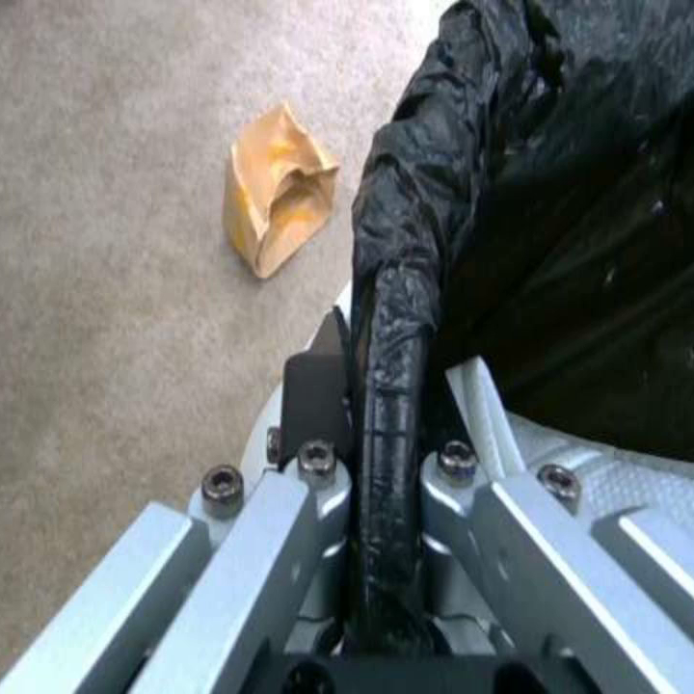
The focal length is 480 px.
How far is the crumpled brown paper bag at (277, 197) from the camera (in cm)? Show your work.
Physical size ≈ 14.3 cm
Edge pixels: (231, 146), (312, 235)
Size in the image = √((312 − 231)² + (235 − 146)²) = 120 px
Depth = focal length × physical size / size in the image = 480 × 14.3 / 120 = 57.2 cm
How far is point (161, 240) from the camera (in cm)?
55.9
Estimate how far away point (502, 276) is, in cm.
18.2
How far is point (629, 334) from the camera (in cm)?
19.7
